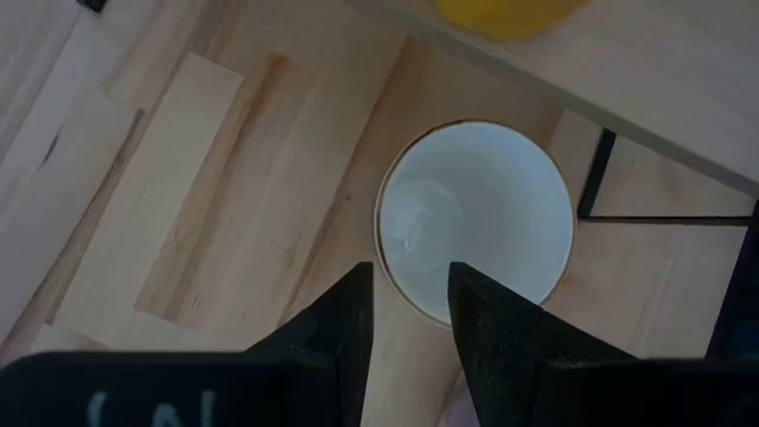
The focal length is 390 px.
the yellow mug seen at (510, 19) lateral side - right
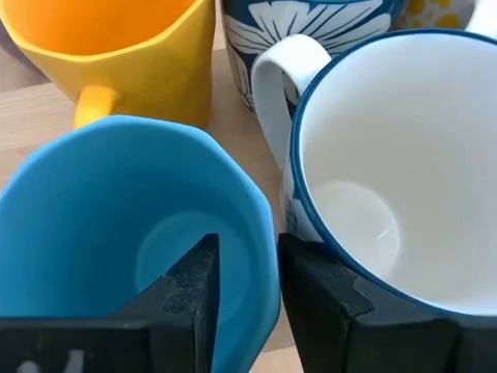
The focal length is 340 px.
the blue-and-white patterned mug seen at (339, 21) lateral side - right
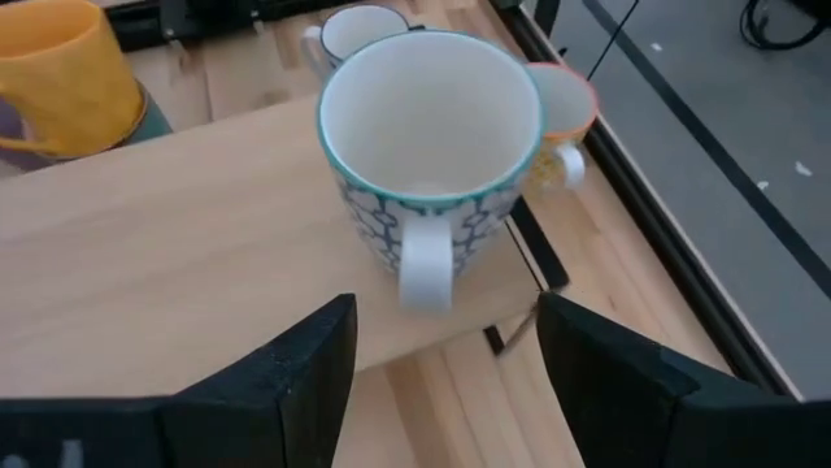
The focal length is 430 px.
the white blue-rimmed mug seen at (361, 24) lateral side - left
